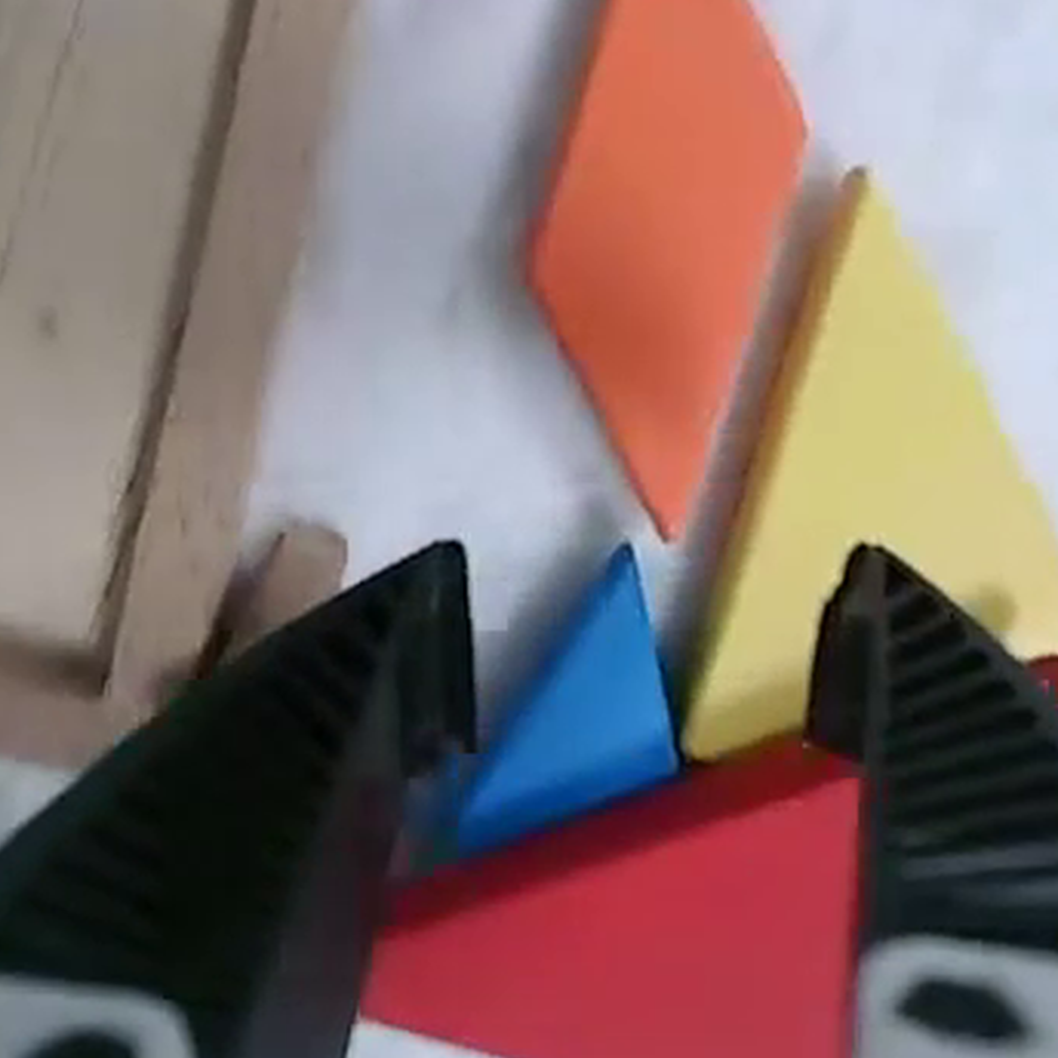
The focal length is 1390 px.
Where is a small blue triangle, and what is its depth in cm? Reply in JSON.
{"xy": [567, 718], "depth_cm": 16.3}
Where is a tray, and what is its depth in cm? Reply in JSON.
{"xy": [299, 109], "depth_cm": 16.3}
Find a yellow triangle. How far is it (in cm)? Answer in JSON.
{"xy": [893, 459], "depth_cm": 15.9}
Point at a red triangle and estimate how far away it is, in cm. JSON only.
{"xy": [601, 954], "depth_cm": 16.0}
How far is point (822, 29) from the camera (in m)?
0.16
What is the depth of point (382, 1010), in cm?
16.3
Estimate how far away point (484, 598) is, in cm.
17.1
